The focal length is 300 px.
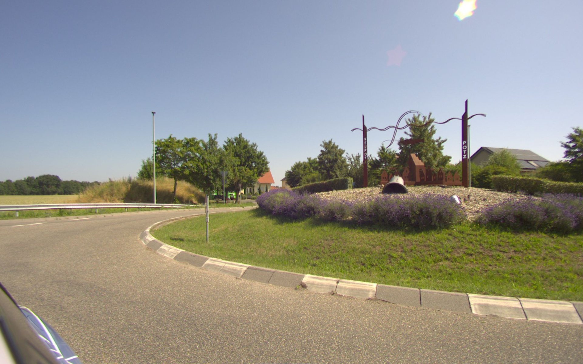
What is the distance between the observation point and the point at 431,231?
6.92 m

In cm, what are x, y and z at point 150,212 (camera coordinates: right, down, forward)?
(-1039, 232, 2303)

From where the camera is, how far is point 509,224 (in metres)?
6.62

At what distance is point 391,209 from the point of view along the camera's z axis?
7.24 meters

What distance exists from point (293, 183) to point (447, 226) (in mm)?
62779

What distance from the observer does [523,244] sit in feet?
19.8

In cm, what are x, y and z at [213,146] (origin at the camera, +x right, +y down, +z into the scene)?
(-874, -396, 3597)

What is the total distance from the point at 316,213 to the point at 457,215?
3.66 metres

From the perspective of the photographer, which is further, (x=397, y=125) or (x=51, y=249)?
(x=397, y=125)

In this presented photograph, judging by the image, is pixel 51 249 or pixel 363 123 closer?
pixel 51 249

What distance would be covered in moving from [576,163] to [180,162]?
40.5 meters

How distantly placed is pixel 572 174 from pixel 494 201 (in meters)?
30.2

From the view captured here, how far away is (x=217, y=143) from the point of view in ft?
120

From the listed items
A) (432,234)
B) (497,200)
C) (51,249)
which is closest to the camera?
(432,234)

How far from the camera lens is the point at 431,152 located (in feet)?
121

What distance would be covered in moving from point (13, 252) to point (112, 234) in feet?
10.2

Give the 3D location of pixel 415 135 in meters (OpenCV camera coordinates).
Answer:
(15.47, -5.33, 36.42)

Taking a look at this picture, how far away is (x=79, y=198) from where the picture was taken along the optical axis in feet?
95.5

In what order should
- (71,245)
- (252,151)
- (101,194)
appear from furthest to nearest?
(252,151) > (101,194) > (71,245)

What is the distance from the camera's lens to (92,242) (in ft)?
28.5

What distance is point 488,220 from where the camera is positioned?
22.2 ft

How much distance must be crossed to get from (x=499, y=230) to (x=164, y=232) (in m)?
9.42
